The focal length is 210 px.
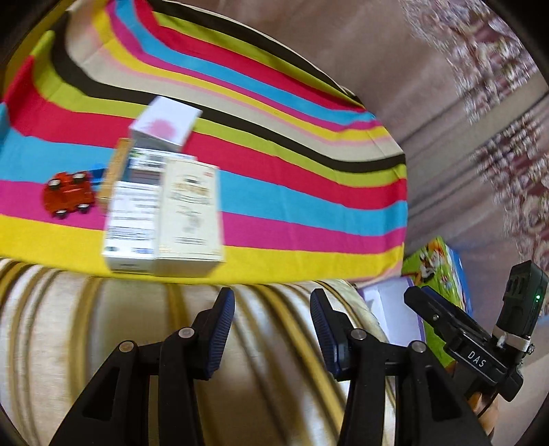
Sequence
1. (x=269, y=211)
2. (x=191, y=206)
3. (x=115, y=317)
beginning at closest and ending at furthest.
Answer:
(x=115, y=317)
(x=191, y=206)
(x=269, y=211)

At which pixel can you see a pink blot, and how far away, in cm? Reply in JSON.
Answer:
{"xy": [164, 125], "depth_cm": 19.5}

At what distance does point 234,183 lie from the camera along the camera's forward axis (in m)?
0.267

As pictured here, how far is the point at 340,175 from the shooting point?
1.553 feet

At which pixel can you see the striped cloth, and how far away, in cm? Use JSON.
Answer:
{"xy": [292, 178], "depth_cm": 34.8}

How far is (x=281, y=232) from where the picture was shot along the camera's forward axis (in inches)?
10.90

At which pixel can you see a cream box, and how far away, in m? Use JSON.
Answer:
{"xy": [190, 213], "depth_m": 0.155}

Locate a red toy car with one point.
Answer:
(69,193)

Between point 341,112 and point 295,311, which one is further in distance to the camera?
point 341,112

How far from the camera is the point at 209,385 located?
0.309 ft

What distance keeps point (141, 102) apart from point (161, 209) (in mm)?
235

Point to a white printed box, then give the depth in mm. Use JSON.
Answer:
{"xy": [132, 213], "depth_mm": 136}

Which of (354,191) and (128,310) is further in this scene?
(354,191)

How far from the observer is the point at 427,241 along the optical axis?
0.929m

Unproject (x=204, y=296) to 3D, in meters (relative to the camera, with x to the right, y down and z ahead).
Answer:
(-0.052, 0.047, 0.156)

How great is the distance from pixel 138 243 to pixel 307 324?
0.485ft

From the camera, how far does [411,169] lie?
0.787 m

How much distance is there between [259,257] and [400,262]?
0.409 meters

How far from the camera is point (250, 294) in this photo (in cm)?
18.0

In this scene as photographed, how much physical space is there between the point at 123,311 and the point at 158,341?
3.2 cm

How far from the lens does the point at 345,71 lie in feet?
1.688

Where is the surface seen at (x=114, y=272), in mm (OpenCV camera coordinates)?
(-126, 29, 136)
